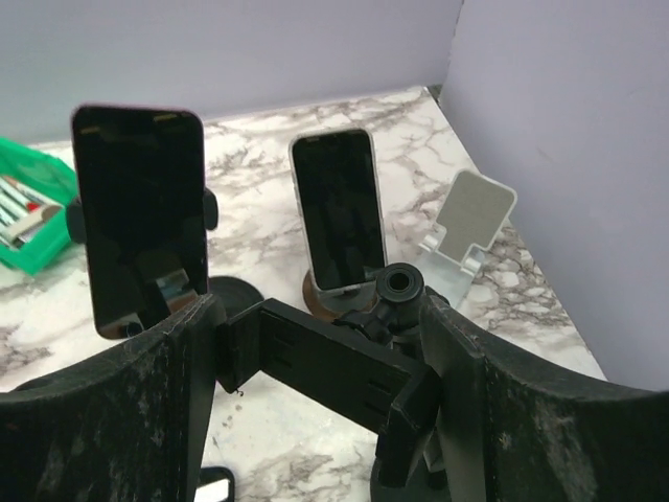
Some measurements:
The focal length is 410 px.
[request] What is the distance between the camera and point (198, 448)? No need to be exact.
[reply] approximately 0.12 m
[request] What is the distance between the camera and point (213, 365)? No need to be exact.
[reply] approximately 0.13 m
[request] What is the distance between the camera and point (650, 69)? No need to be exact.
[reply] approximately 0.35 m
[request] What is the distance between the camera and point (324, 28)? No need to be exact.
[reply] approximately 0.57 m
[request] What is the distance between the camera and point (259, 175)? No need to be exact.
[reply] approximately 0.57 m
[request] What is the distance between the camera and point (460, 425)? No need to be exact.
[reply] approximately 0.10 m
